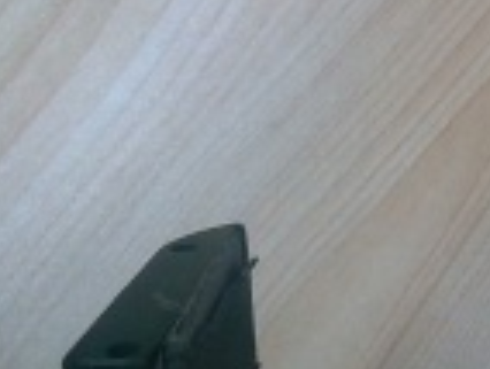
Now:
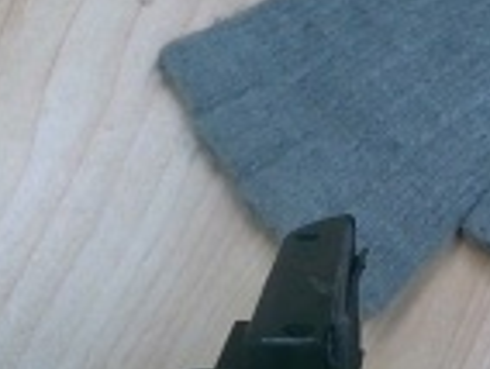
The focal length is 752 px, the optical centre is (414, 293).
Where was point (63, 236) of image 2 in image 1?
[40, 72]
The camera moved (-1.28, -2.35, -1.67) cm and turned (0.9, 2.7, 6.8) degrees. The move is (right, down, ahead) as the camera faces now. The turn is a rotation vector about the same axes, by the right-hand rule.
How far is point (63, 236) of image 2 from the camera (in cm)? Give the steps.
Match in image 1: (40, 72)
Lens distortion: small
Corrected for the turn = (40, 72) rotated by (-0.9, -2.7, -6.8) degrees = (-27, 128)
Disparity in y = 128 − 236 = -108 px
Pixels from centre = 128 − 293 = -165 px
Depth = (focal length × move down − pixels from centre × move ahead) / disparity = (752 × (-2.35) − (-165) × (-1.67)) / (-108) = (-1767.2 − 275.55) / (-108) = -2042.75 / (-108) = 18.9 cm
